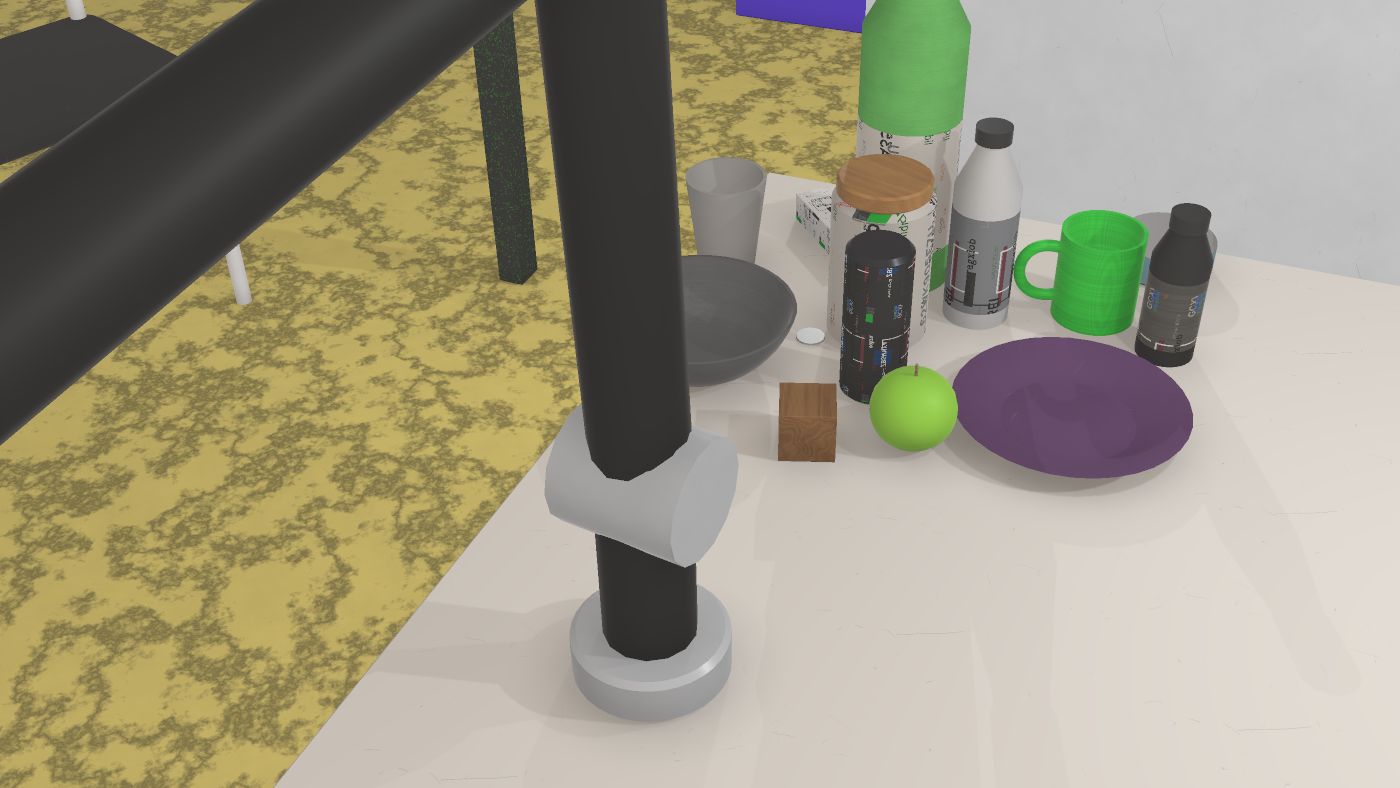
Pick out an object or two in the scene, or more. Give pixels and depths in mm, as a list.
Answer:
- block (807, 422): 1105 mm
- bottle (1176, 289): 1175 mm

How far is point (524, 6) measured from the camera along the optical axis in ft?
12.985

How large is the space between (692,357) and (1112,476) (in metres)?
0.355

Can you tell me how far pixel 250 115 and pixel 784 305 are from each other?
0.769 m

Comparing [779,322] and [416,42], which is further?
[779,322]

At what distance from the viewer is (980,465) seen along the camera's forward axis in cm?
112.1

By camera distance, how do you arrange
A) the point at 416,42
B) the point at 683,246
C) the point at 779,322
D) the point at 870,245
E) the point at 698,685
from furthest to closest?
the point at 683,246 > the point at 779,322 > the point at 870,245 > the point at 698,685 > the point at 416,42

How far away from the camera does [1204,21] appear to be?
1.596m

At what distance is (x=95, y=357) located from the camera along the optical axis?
1.530ft

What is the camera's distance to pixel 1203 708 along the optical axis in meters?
0.925

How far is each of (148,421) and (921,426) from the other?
1779mm

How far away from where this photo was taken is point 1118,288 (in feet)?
4.037

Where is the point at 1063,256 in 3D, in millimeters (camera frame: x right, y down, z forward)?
(303, -115, 1242)

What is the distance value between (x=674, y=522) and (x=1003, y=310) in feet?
1.771

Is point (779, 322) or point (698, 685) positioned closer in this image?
point (698, 685)

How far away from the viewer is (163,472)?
7.849 feet

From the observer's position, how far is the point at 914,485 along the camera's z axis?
43.43 inches

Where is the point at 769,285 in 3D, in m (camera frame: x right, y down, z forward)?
(0.058, -0.091, 1.249)
